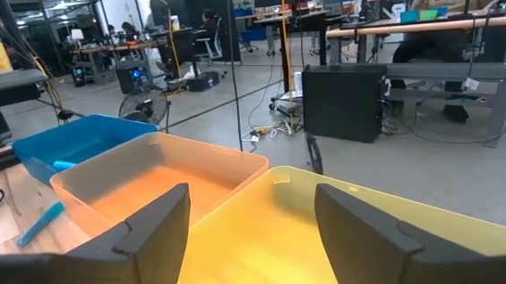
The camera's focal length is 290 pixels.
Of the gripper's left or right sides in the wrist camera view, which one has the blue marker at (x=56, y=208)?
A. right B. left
B. left
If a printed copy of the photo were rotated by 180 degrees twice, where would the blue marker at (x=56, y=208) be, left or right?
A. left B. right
A. left
